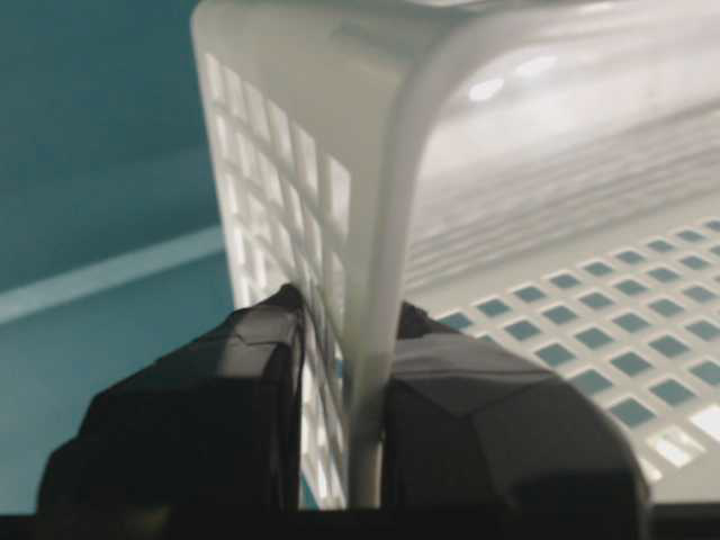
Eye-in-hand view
Find the distance between the spot at (47, 245) and the camera. No need to be exact.
approx. 306 mm
How far away does the spot at (114, 204) sit from the point where this was shot? No need to be exact.
approx. 312 mm
Which lies at the greater depth: the spot at (28, 132) or the spot at (53, 420)?
the spot at (53, 420)
The spot at (161, 321) is how far from the camera? No need to be exact.
approx. 345 mm
what is distance of the spot at (131, 95) to the camera
No need to be exact.
approx. 297 mm
The spot at (149, 143) is how far from the camera? No need to be exact.
approx. 308 mm
